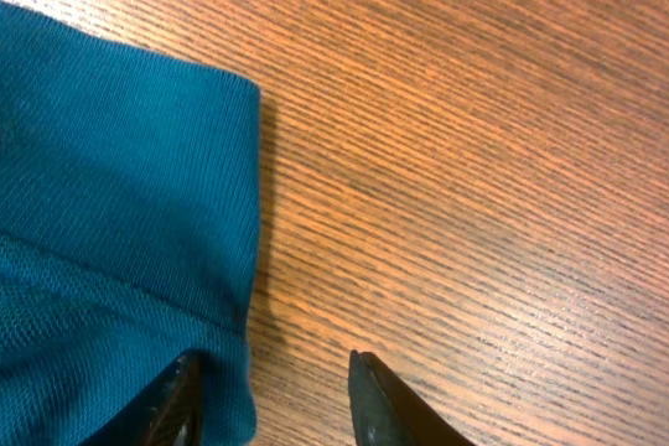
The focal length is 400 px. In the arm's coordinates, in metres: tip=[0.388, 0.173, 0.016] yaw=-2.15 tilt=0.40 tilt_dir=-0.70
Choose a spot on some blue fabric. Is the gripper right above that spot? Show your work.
Blue fabric: at (74, 140)
Going straight down, the gripper lands at: (280, 335)
Offset right in the picture ~ -0.060 m
Offset up in the picture ~ 0.057 m
Picture right, in the arm's axes = (cos(yaw), sin(yaw)) = (cos(-2.15), sin(-2.15)) = (-0.547, -0.837)
Picture up, in the arm's axes = (-sin(yaw), cos(yaw)) = (0.837, -0.547)
Move = offset right * picture right + offset up * picture up = -0.060 * (-0.547, -0.837) + 0.057 * (0.837, -0.547) = (0.081, 0.019) m
Target = tip + move = (0.388, 0.173) + (0.081, 0.019) = (0.469, 0.192) m
Length of the move = sqrt(0.081**2 + 0.019**2) = 0.083 m
Lined up (within 0.02 m)? 0.083 >= 0.02, so no
